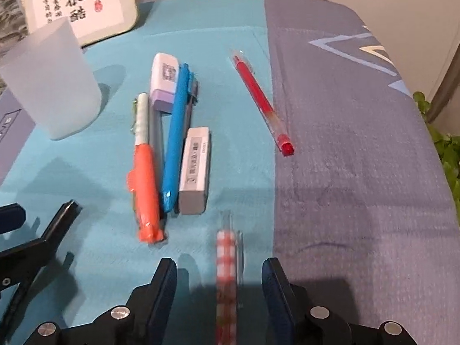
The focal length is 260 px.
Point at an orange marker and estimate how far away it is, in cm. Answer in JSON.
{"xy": [147, 193], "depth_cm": 14.0}
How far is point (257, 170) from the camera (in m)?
0.163
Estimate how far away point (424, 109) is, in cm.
38.1
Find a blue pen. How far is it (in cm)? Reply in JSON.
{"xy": [176, 135], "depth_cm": 16.4}
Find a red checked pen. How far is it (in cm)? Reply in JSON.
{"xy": [226, 321], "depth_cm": 11.2}
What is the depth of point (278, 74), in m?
0.213
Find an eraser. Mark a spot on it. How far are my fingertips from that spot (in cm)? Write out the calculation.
Where the fingertips would meet: pixel (221, 268), depth ≈ 12.9 cm
Eraser: pixel (195, 171), depth ≈ 15.5 cm
Forward = object depth − fingertip depth = 15.5 − 12.9 = 2.6 cm
Right of the fingertips ≈ -1.5 cm
Down from the fingertips ≈ -5.3 cm
Straight-line distance = √(forward² + right² + down²) = √(2.6² + (-1.5)² + (-5.3)²) = 6.1 cm
